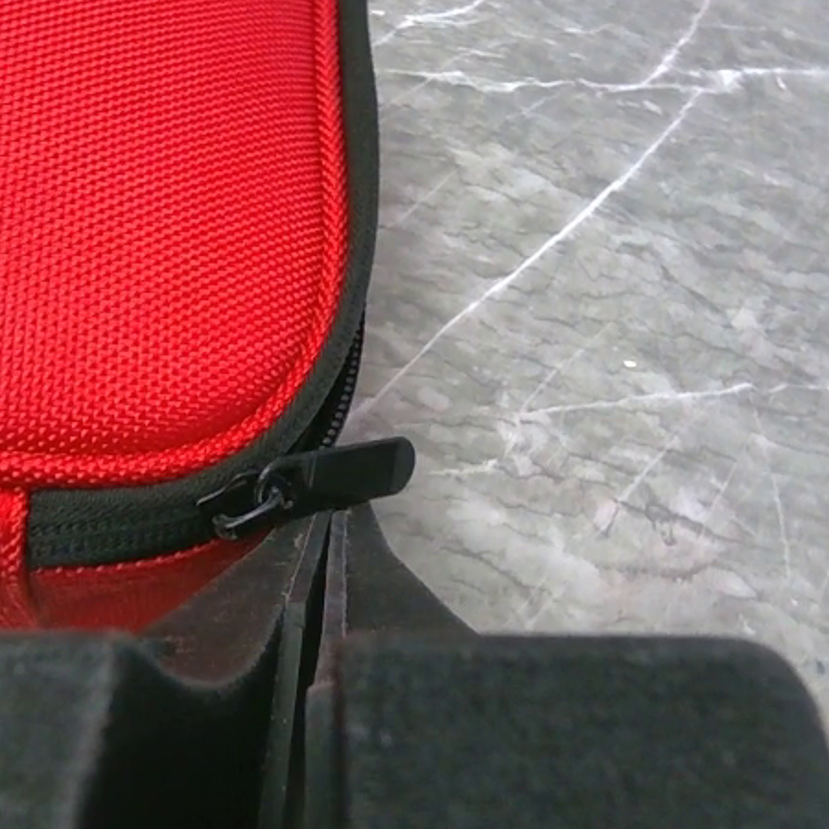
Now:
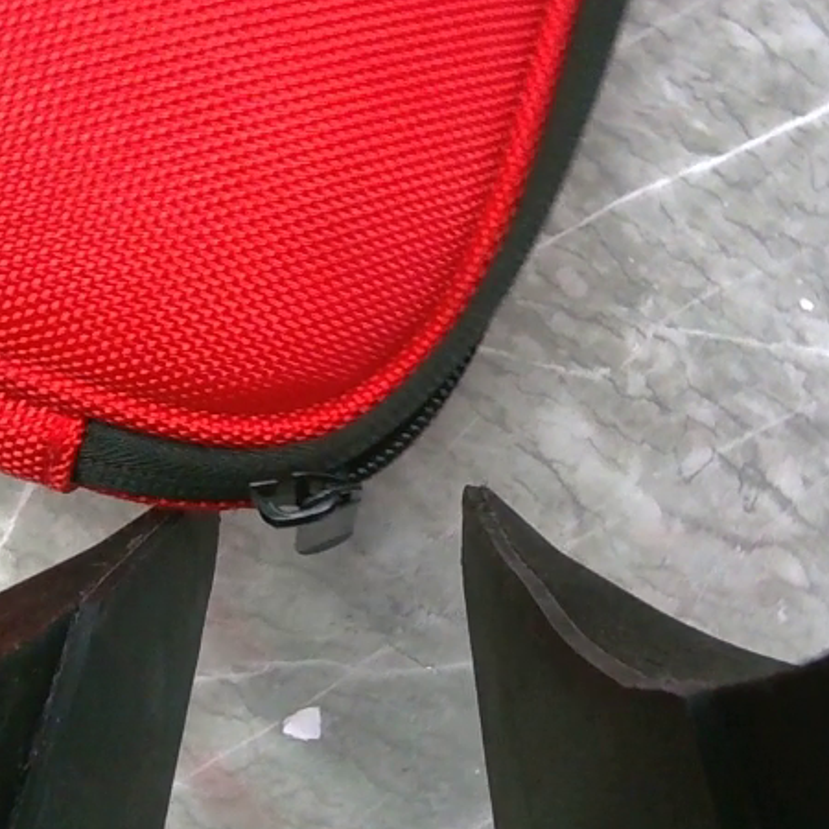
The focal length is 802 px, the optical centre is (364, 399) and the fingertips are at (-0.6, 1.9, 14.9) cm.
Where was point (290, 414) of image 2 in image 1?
[217, 434]
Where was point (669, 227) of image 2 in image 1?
[494, 336]
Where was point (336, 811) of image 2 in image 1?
out of view
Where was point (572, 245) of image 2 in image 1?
[421, 370]
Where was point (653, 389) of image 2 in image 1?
[540, 465]
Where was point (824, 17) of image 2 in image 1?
[539, 169]
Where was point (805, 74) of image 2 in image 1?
[545, 206]
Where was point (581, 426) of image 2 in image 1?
[493, 515]
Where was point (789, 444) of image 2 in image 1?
[674, 477]
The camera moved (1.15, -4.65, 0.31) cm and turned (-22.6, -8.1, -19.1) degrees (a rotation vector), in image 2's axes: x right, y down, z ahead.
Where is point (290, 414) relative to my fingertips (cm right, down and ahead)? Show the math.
Match in image 1: (217, 434)
Lens distortion: small
Without the rotation = (217, 434) rotated by (22.6, 8.1, 19.1) degrees = (376, 78)
Disparity in y = 78 - 414 = -336 px
Pixels from centre = 78 - 399 = -321 px
Depth = (focal length · move down - pixels from centre · move ahead) / disparity = (802 · (-4.65) - (-321) · 0.31) / (-336) = (-3729.3 - (-99.51)) / (-336) = -3629.79 / (-336) = 10.8 cm
Right of the camera = (x - centre x) · depth / focal length = (290 - 364) · 10.8 / 802 = -1.0 cm
Down from the camera = (y - centre y) · depth / focal length = (414 - 399) · 10.8 / 802 = 0.2 cm
From the fingertips = (right, down, depth) - fingertips = (-1.0, 0.2, 10.8) - (-0.6, 1.9, 14.9) = (-0.4, -1.7, -4.1) cm
Would closing now pinch that exact spot? no
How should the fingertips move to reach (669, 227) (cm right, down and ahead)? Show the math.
Match in image 1: (494, 336)
Lens distortion: small
Without the rotation = (494, 336) rotated by (22.6, 8.1, 19.1) degrees = (708, 63)
Disparity in y = 63 - 227 = -164 px
Pixels from centre = 63 - 399 = -336 px
Depth = (focal length · move down - pixels from centre · move ahead) / disparity = (802 · (-4.65) - (-336) · 0.31) / (-164) = (-3729.3 - (-104.16)) / (-164) = -3625.14 / (-164) = 22.1 cm
Right of the camera = (x - centre x) · depth / focal length = (669 - 364) · 22.1 / 802 = 8.4 cm
Down from the camera = (y - centre y) · depth / focal length = (227 - 399) · 22.1 / 802 = -4.7 cm
From the fingertips = (right, down, depth) - fingertips = (8.4, -4.7, 22.1) - (-0.6, 1.9, 14.9) = (9.0, -6.6, 7.2) cm
Would closing now pinch that exact spot? no
